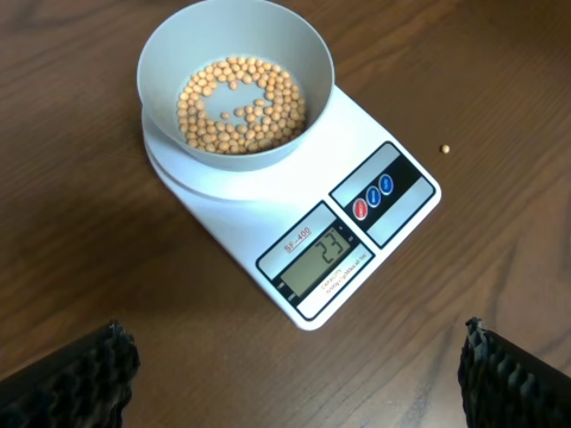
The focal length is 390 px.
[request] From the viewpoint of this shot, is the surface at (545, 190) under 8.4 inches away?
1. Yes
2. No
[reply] 2. No
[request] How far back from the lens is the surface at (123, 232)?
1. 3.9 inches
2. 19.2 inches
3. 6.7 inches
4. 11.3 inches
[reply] 4. 11.3 inches
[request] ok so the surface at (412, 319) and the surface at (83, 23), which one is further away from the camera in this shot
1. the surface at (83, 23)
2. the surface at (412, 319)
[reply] 1. the surface at (83, 23)
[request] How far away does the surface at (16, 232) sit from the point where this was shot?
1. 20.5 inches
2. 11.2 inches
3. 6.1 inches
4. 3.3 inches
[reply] 2. 11.2 inches
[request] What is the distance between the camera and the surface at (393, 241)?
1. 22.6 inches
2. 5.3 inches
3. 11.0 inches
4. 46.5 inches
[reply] 3. 11.0 inches
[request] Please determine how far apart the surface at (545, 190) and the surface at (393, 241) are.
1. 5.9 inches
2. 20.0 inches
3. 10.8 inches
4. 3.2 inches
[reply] 1. 5.9 inches
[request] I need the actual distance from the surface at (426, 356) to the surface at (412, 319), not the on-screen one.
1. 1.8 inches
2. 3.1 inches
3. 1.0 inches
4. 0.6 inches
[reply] 3. 1.0 inches
